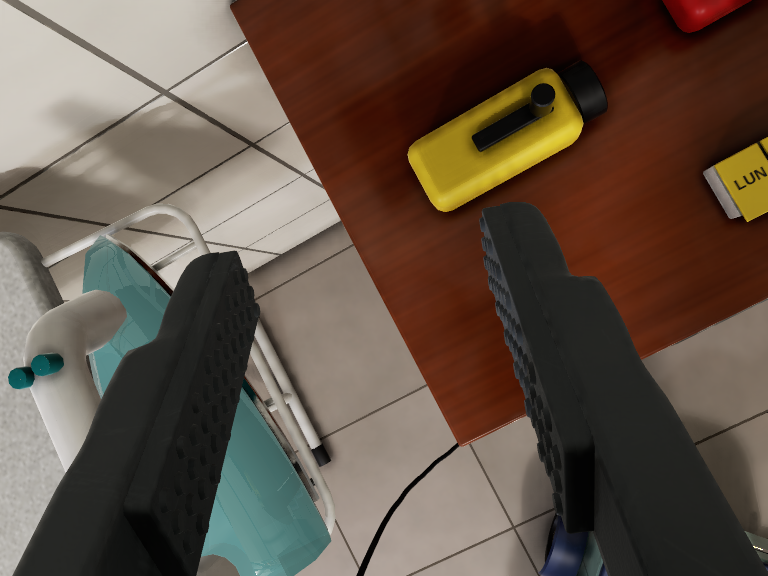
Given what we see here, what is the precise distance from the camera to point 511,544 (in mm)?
1282

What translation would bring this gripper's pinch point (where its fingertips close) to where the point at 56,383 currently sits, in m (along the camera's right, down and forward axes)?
(-0.176, 0.063, 0.215)

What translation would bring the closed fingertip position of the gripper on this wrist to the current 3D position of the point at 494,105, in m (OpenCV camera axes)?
(0.075, -0.106, 0.272)

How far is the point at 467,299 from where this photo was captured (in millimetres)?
448

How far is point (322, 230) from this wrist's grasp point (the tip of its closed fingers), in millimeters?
1227

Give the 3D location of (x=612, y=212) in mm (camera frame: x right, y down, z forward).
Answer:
(155, -51, 431)

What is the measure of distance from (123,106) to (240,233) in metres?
0.532

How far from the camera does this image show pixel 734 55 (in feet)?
1.370

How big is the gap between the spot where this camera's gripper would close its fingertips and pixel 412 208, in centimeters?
32.5

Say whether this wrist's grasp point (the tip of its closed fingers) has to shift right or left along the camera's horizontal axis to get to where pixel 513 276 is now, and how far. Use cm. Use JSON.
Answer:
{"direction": "right", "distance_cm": 2.4}

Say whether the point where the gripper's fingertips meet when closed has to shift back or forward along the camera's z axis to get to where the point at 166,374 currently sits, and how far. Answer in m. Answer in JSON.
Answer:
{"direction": "back", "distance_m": 0.043}

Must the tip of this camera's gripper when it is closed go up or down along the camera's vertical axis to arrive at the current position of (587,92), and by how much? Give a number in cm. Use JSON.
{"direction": "up", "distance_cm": 11.2}

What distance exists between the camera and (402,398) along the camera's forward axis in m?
1.324

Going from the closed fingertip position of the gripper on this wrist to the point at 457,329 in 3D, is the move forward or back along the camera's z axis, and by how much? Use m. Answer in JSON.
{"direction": "forward", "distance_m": 0.315}

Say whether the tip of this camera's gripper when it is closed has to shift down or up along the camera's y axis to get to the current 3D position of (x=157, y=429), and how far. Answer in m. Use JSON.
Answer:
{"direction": "down", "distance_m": 0.029}

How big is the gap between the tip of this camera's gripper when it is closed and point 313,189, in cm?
92.5

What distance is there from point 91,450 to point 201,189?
2.498 ft

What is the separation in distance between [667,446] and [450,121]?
371mm

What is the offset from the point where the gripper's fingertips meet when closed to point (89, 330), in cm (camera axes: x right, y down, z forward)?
(-17.4, 3.7, 25.0)

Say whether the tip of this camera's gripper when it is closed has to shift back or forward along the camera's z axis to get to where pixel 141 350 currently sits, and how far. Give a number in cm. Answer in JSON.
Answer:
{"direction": "back", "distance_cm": 3.6}
